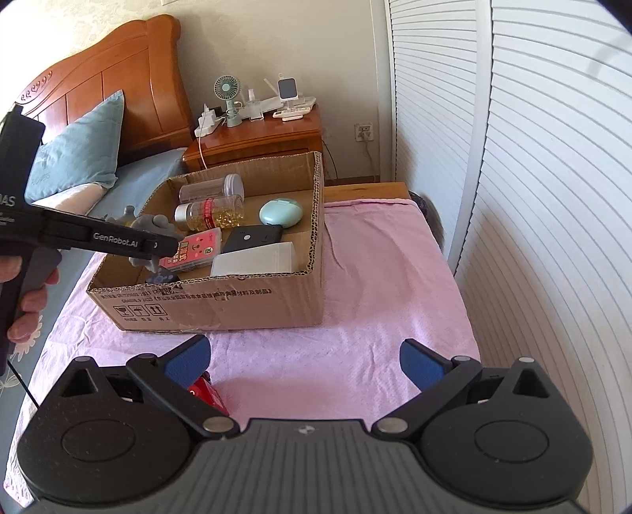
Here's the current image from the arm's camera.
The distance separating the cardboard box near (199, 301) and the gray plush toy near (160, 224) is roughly 0.08 m.
